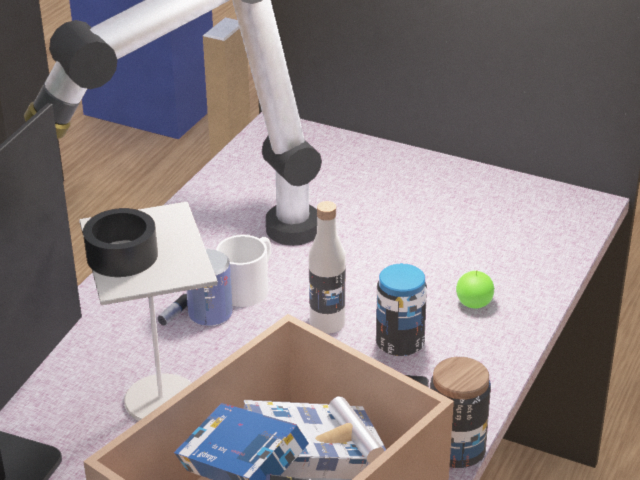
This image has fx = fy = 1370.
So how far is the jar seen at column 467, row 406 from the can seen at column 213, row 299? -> Just about 0.5 m.
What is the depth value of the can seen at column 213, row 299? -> Somewhere near 2.2 m.
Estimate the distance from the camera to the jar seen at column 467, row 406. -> Maybe 1.9 m.
